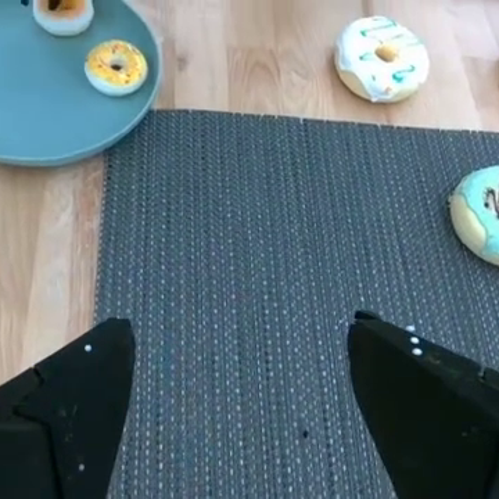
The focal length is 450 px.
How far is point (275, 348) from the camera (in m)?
0.30
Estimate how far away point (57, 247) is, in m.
0.31
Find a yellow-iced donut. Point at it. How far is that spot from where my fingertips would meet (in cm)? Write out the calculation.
Where the fingertips would meet: pixel (240, 329), depth ≈ 10.9 cm
Yellow-iced donut: pixel (117, 68), depth ≈ 34.8 cm
Ahead = object depth - fingertip depth = 34.8 - 10.9 = 23.9 cm
Right of the fingertips ≈ -7.3 cm
Down from the fingertips ≈ -16.2 cm
Straight-line distance = √(ahead² + right² + down²) = √(23.9² + (-7.3)² + (-16.2)²) = 29.8 cm
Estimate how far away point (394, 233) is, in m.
0.35
